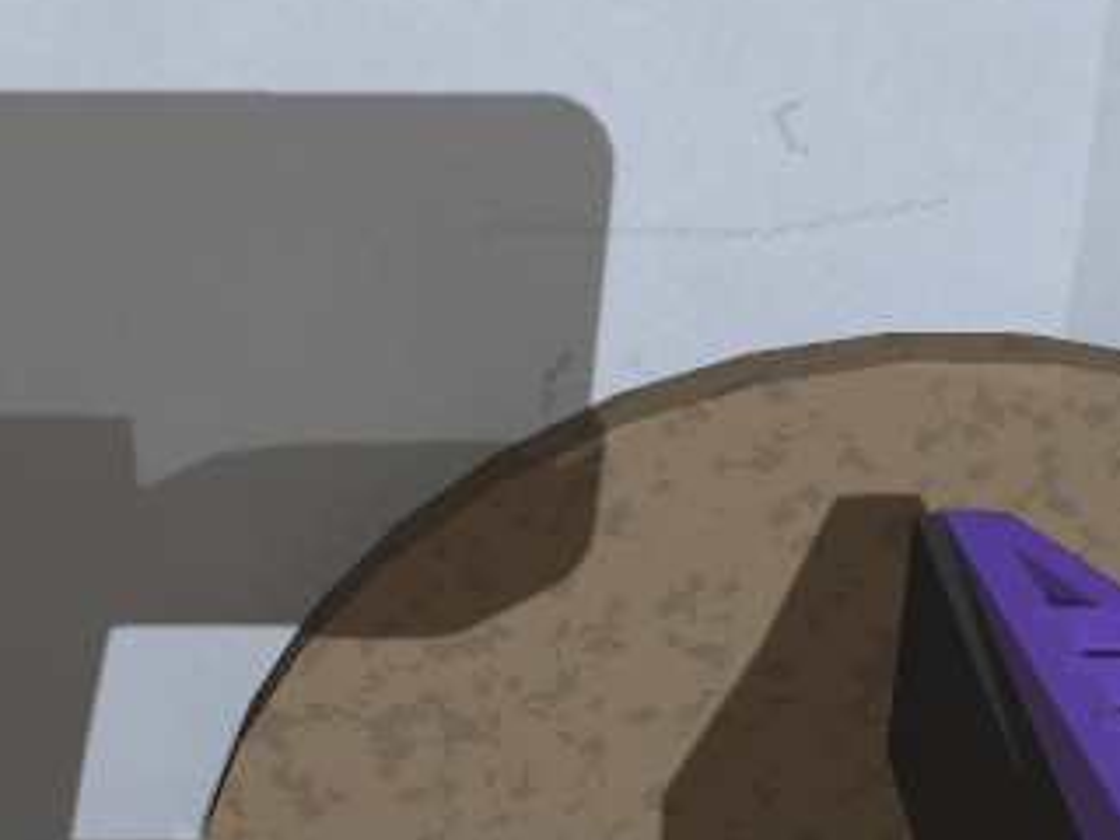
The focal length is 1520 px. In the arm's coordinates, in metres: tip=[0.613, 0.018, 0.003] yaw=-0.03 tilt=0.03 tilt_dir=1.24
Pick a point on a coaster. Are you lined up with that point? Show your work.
Coaster: at (715, 670)
Spot straight below the gripper: (367, 505)
Offset right in the picture ≈ 0.022 m
Offset up in the picture ≈ -0.010 m
Picture right, in the arm's axes = (cos(yaw), sin(yaw)) = (cos(-0.03), sin(-0.03)) = (1.000, -0.030)
Picture up, in the arm's axes = (-sin(yaw), cos(yaw)) = (0.030, 1.000)
Move = offset right * picture right + offset up * picture up = 0.022 * (1.000, -0.030) + (-0.010) * (0.030, 1.000) = (0.022, -0.011) m
New position = tip + move = (0.613, 0.018) + (0.022, -0.011) = (0.635, 0.007) m
Length of the move = sqrt(0.022^2 + (-0.011)^2) = 0.025 m
Lined up (within 0.02 m)? 0.025 >= 0.02, so no
